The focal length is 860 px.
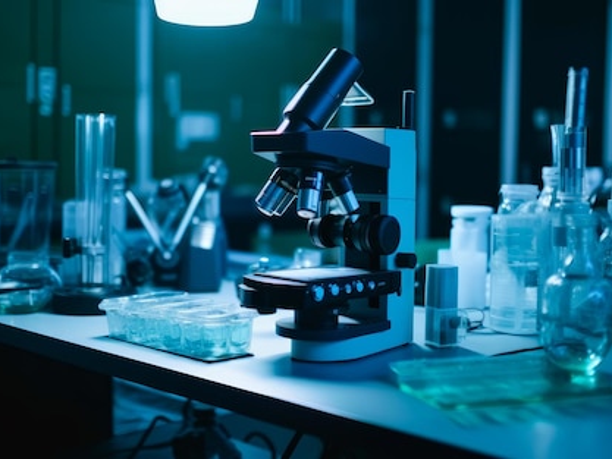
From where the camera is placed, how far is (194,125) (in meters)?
5.02

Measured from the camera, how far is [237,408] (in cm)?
99

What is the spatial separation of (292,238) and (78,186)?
3.07m

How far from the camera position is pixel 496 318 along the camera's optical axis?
1384 mm

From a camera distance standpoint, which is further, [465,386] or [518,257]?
[518,257]

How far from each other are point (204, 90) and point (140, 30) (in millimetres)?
565

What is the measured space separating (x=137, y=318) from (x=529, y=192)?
0.67 metres

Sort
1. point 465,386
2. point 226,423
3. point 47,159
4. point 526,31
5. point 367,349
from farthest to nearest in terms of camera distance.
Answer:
point 526,31 → point 47,159 → point 226,423 → point 367,349 → point 465,386

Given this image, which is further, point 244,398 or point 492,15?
point 492,15

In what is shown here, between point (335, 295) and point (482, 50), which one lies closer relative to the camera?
point (335, 295)

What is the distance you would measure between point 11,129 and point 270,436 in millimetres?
2586

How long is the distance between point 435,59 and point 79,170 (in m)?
4.13

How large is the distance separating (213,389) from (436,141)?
4.65 metres

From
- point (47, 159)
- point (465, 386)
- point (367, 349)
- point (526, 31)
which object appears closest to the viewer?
point (465, 386)

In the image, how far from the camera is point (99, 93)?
4450 millimetres

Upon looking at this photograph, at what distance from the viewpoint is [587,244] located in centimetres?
119

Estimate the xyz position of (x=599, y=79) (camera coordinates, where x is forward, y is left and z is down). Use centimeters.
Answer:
(474, -163, -83)

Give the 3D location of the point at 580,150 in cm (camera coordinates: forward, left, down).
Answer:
(116, -37, -11)

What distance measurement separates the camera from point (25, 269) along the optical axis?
1.64 meters

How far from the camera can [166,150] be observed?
487 cm

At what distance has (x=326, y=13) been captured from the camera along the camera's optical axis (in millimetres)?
5558

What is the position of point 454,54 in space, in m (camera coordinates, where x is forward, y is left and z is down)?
(5.43, -0.94, -1.11)

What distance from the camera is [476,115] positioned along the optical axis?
5.32 meters
